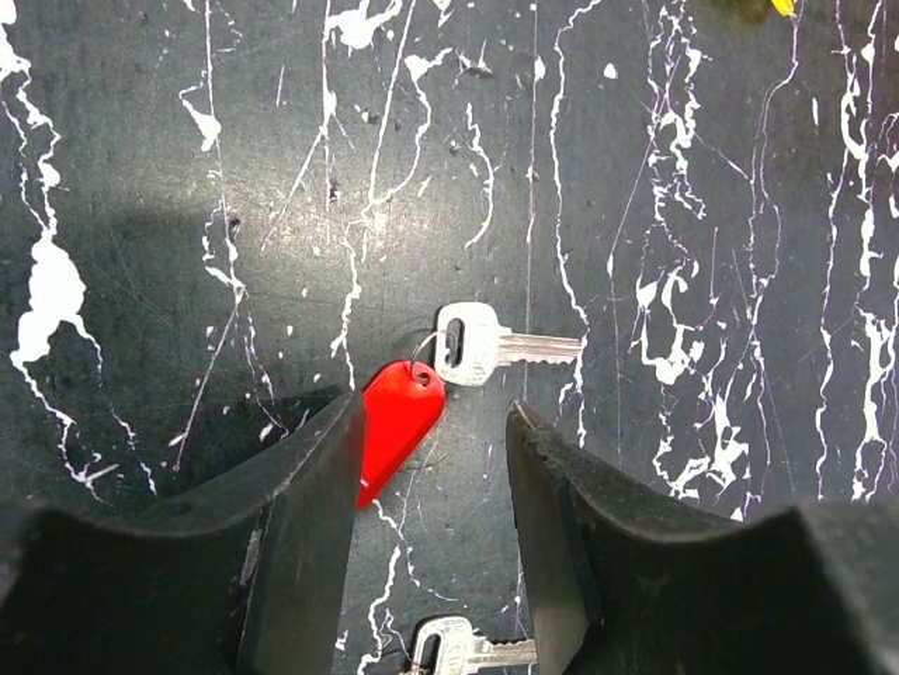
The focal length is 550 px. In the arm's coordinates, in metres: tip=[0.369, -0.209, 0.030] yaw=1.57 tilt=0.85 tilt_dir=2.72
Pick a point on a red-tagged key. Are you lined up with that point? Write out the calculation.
Red-tagged key: pixel (403, 404)
Where the gripper would land if lowered straight down: (426, 408)
Error right in the image ≈ -0.006 m
Error up in the image ≈ 0.002 m
Image right, in the arm's axes = (cos(yaw), sin(yaw)) = (cos(1.57), sin(1.57)) = (0.001, 1.000)
Image up, in the arm's axes = (-sin(yaw), cos(yaw)) = (-1.000, 0.001)
Move = error right · image right + error up · image up = -0.006 · (0.001, 1.000) + 0.002 · (-1.000, 0.001) = (-0.002, -0.006) m
Target = tip + move = (0.369, -0.209) + (-0.002, -0.006) = (0.367, -0.215) m
Distance to move = √((-0.002)² + (-0.006)²) = 0.006 m
Lined up (within 0.02 m)? 0.006 < 0.02, so yes
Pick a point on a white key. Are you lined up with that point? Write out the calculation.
White key: pixel (492, 345)
Where the gripper would land if lowered straight down: (426, 408)
Error right in the image ≈ 0.026 m
Error up in the image ≈ 0.015 m
Image right, in the arm's axes = (cos(yaw), sin(yaw)) = (cos(1.57), sin(1.57)) = (0.001, 1.000)
Image up, in the arm's axes = (-sin(yaw), cos(yaw)) = (-1.000, 0.001)
Move = error right · image right + error up · image up = 0.026 · (0.001, 1.000) + 0.015 · (-1.000, 0.001) = (-0.015, 0.026) m
Target = tip + move = (0.369, -0.209) + (-0.015, 0.026) = (0.354, -0.183) m
Distance to move = √((-0.015)² + 0.026²) = 0.030 m
Lined up (within 0.02 m)? 0.030 ≥ 0.02, so no
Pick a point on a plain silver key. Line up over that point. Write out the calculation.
Plain silver key: pixel (467, 653)
Where the gripper would land if lowered straight down: (426, 408)
Error right in the image ≈ 0.019 m
Error up in the image ≈ -0.086 m
Image right, in the arm's axes = (cos(yaw), sin(yaw)) = (cos(1.57), sin(1.57)) = (0.001, 1.000)
Image up, in the arm's axes = (-sin(yaw), cos(yaw)) = (-1.000, 0.001)
Move = error right · image right + error up · image up = 0.019 · (0.001, 1.000) + (-0.086) · (-1.000, 0.001) = (0.086, 0.019) m
Target = tip + move = (0.369, -0.209) + (0.086, 0.019) = (0.455, -0.190) m
Distance to move = √(0.086² + 0.019²) = 0.088 m
Lined up before moving (within 0.02 m)? 0.088 ≥ 0.02, so no
